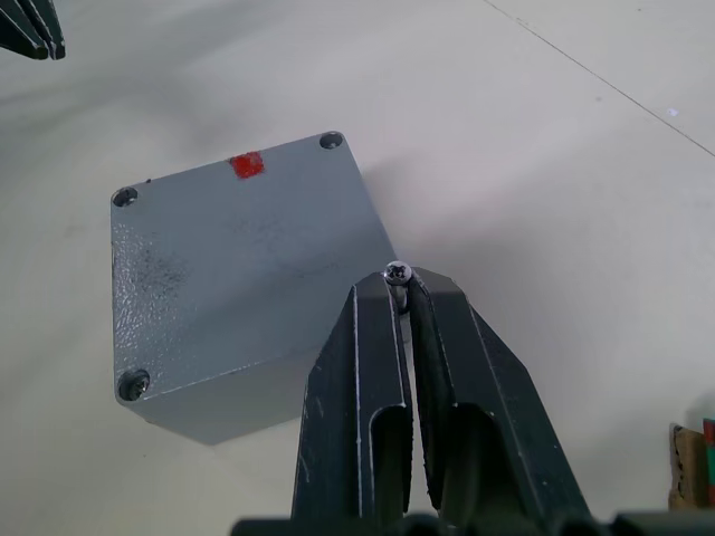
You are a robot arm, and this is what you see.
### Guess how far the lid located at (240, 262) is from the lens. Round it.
~13 centimeters

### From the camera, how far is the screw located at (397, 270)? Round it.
~11 centimeters

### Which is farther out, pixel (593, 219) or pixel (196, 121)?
pixel (196, 121)

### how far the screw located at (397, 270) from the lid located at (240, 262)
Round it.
~5 centimeters

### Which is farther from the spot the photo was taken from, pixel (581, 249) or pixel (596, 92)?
pixel (596, 92)

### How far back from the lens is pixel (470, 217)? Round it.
~19 centimeters

